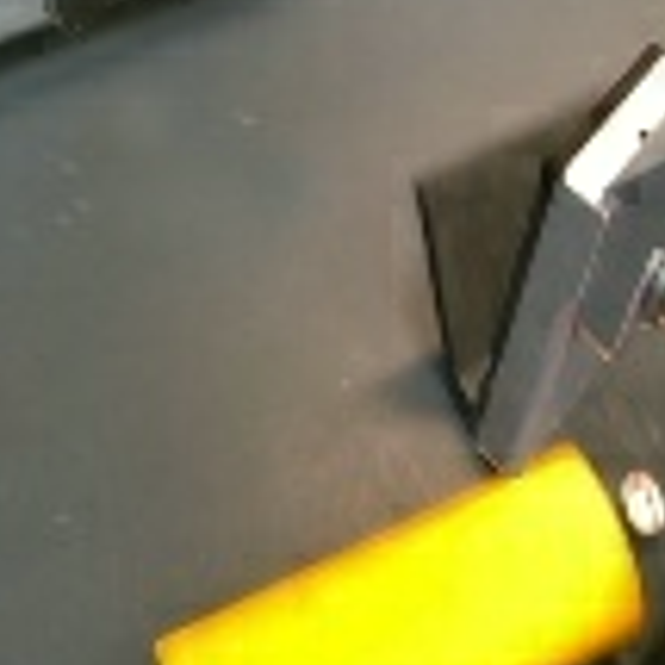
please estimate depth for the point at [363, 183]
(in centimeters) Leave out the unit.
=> 30.1
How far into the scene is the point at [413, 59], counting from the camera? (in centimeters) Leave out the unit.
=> 33.0
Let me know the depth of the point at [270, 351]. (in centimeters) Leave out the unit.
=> 26.8
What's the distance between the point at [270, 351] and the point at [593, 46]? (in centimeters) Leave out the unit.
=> 14.6
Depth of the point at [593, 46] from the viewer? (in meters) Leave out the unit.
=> 0.338
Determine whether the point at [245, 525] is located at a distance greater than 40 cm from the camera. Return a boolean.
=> False
